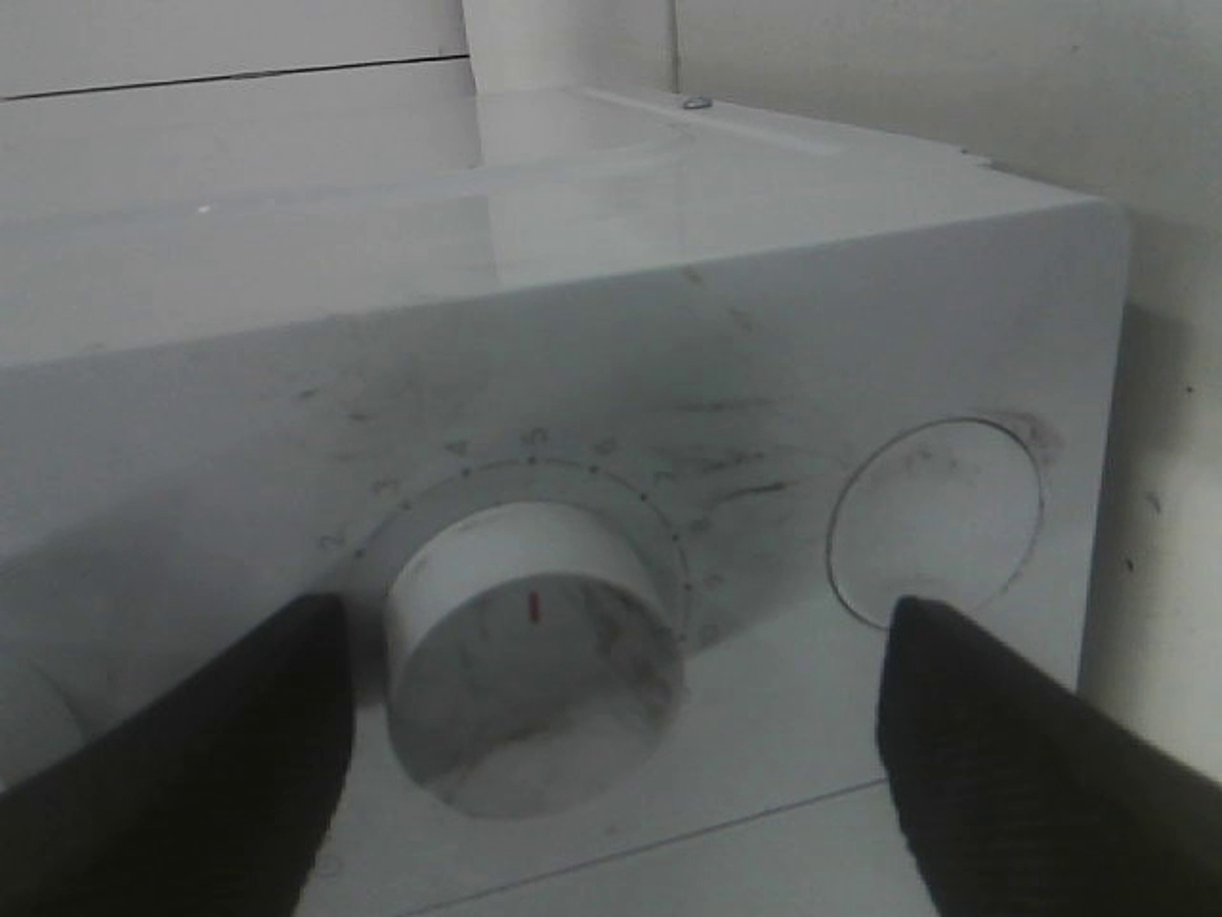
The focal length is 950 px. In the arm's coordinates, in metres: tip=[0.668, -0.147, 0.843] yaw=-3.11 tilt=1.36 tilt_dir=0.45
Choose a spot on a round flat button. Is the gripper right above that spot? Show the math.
Round flat button: at (934, 526)
Spot straight below the gripper: (612, 669)
Gap right in the image ≈ -0.014 m (measured in the arm's xy plane; from this camera angle, the point appears right of the landing spot)
Gap up in the image ≈ -0.003 m
Image right, in the arm's axes = (cos(yaw), sin(yaw)) = (cos(-3.11), sin(-3.11)) = (-1.000, -0.032)
Image up, in the arm's axes = (-sin(yaw), cos(yaw)) = (0.032, -1.000)
Move = gap right · image right + gap up · image up = -0.014 · (-1.000, -0.032) + (-0.003) · (0.032, -1.000) = (0.014, 0.003) m
New position = tip + move = (0.668, -0.147) + (0.014, 0.003) = (0.682, -0.144) m
Length of the move = √(0.014² + 0.003²) = 0.014 m
Lined up (within 0.02 m)? 0.014 < 0.02, so yes
